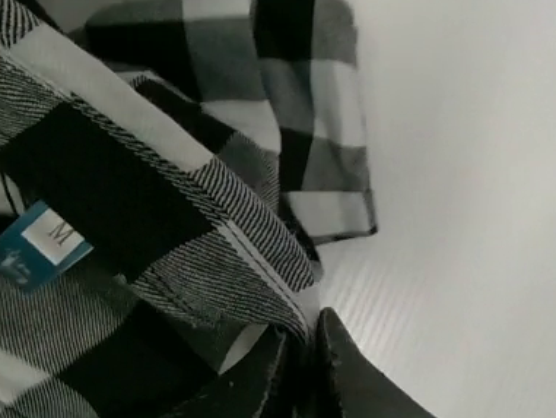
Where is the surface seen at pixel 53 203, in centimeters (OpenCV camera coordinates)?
(-5.0, -0.1, 13.1)

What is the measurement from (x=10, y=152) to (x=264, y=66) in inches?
7.01

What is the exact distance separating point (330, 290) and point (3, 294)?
6.88 inches

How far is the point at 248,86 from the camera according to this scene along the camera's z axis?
0.831 feet

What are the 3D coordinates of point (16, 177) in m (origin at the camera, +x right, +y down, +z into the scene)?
(-0.057, -0.007, 0.130)

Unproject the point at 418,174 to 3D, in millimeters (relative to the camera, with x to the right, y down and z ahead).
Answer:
(76, -19, 307)

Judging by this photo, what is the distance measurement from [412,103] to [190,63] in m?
0.125

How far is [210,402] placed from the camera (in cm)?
8.6

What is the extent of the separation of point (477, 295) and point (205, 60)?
0.188 meters

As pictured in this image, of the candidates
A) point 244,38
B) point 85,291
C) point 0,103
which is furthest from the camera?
point 244,38

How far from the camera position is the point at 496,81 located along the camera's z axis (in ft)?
1.029

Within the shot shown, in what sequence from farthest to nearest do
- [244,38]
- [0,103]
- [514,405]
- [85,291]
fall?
[514,405] → [244,38] → [85,291] → [0,103]

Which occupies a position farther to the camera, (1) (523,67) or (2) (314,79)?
(1) (523,67)

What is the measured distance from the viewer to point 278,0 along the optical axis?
28.9 cm

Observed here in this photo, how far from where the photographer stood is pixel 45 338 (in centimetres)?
16.6

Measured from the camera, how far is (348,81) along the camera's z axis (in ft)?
0.918

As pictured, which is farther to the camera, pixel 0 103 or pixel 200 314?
pixel 200 314

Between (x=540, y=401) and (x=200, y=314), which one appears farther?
(x=540, y=401)

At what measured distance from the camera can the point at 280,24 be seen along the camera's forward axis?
0.945 ft

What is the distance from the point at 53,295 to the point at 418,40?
9.22 inches

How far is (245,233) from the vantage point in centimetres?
12.8

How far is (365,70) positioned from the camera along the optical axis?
30.9 centimetres

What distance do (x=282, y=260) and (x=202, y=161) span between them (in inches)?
1.16
